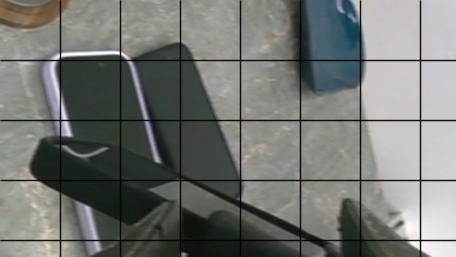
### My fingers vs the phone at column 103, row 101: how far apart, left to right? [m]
left 0.113

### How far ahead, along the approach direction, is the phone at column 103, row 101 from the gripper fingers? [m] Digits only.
0.186

